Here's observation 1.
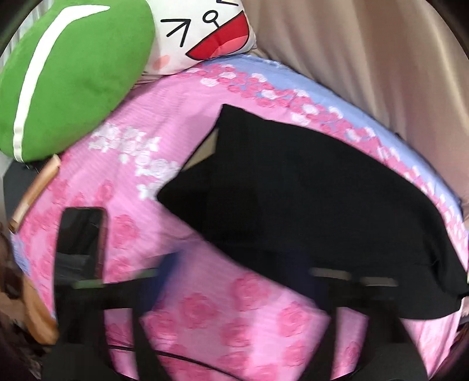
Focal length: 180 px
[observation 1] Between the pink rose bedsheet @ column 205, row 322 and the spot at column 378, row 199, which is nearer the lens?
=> The pink rose bedsheet @ column 205, row 322, it seems.
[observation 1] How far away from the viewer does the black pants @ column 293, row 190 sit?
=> It's 20.2 cm away.
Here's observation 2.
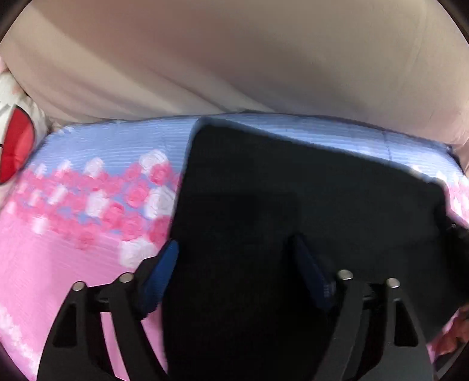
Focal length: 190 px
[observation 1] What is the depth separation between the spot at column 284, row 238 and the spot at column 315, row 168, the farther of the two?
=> Close to 5.1 cm.
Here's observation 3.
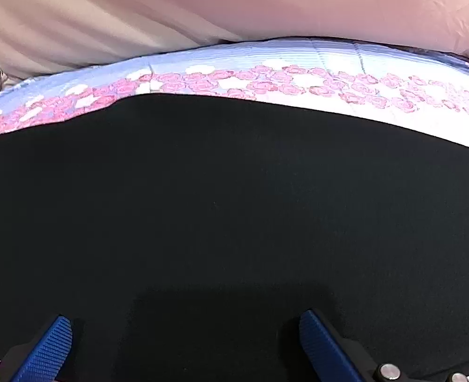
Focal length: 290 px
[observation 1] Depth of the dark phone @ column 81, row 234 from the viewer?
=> Maybe 14.0 cm.
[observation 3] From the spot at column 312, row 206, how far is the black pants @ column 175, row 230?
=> ~7.8 cm
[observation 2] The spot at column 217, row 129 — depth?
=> I'd say 16.0 cm.
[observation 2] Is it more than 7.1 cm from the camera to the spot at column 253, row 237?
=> yes
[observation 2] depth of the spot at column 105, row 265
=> It's about 12.9 cm away.
